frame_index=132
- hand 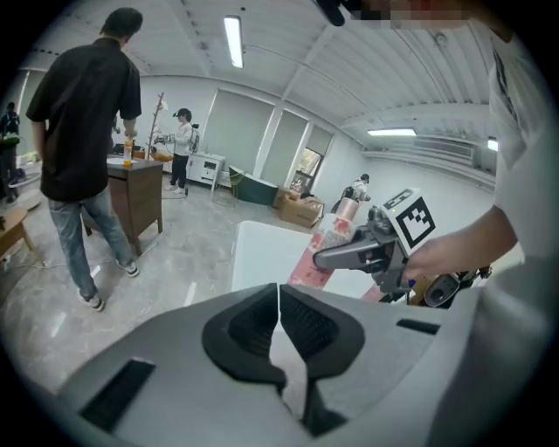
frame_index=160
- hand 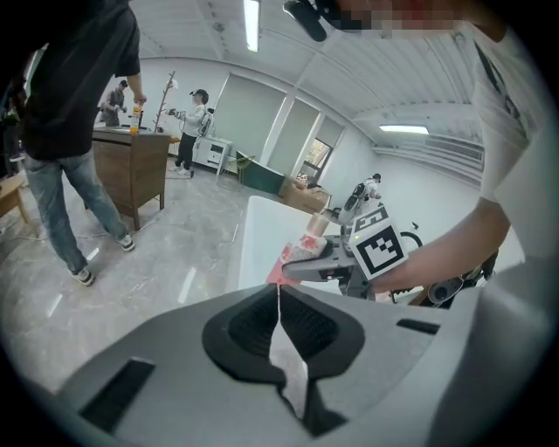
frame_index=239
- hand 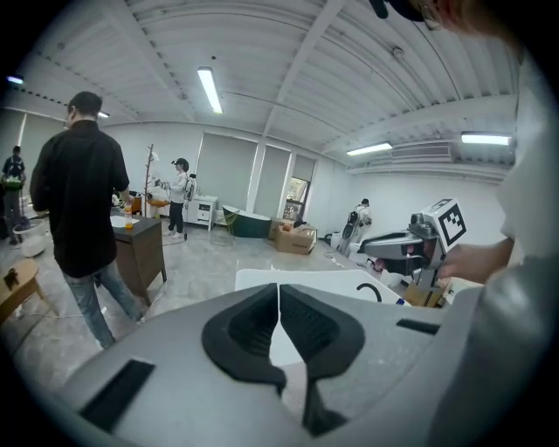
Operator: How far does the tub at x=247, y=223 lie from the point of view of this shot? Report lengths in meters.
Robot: 3.24 m
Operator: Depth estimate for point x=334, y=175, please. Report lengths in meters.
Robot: 4.22 m
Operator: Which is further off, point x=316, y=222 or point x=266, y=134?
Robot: point x=316, y=222
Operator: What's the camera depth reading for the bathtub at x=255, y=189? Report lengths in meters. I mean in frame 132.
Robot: 3.11 m
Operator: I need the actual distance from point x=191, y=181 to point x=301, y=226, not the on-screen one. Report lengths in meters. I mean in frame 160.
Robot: 2.17 m
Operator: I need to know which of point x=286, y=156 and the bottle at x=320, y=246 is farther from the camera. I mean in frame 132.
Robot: point x=286, y=156
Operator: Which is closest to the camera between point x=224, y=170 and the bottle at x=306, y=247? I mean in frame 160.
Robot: the bottle at x=306, y=247
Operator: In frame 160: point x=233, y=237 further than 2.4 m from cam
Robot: no
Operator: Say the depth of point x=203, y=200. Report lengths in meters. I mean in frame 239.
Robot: 2.96 m
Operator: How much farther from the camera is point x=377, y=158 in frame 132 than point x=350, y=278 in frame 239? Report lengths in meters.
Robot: 2.15 m
